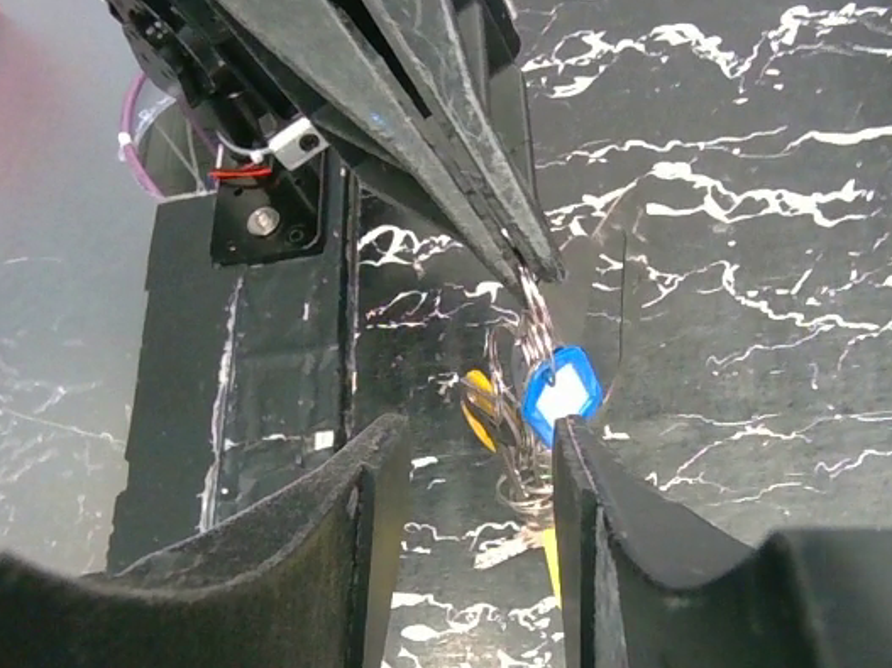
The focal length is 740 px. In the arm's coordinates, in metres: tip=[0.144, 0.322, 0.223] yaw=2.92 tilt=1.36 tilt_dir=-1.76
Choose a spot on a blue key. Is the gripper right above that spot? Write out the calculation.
Blue key: pixel (571, 384)
Going straight down, the gripper lands at: (565, 593)
Gap right in the picture ≈ 0.019 m
Gap up in the picture ≈ 0.018 m
Picture right, in the arm's axes = (cos(yaw), sin(yaw)) = (cos(2.92), sin(2.92)) = (-0.976, 0.220)
Picture up, in the arm's axes = (-sin(yaw), cos(yaw)) = (-0.220, -0.976)
Move = gap right * picture right + gap up * picture up = 0.019 * (-0.976, 0.220) + 0.018 * (-0.220, -0.976) = (-0.023, -0.013) m
New position = tip + move = (0.144, 0.322) + (-0.023, -0.013) = (0.121, 0.309) m
Length of the move = sqrt((-0.023)^2 + (-0.013)^2) = 0.026 m
Lined up (within 0.02 m)? 0.026 >= 0.02, so no
